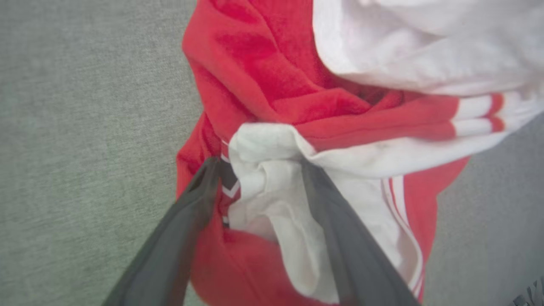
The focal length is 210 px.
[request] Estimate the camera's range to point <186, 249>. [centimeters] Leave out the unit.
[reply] 6.4
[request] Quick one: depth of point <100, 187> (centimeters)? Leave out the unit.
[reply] 10.7
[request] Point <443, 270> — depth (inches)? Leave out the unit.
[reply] 5.7
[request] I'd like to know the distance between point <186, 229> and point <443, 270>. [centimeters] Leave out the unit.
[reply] 18.4
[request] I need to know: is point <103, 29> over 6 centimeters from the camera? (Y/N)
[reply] Y.
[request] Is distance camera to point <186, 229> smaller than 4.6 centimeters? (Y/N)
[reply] N.
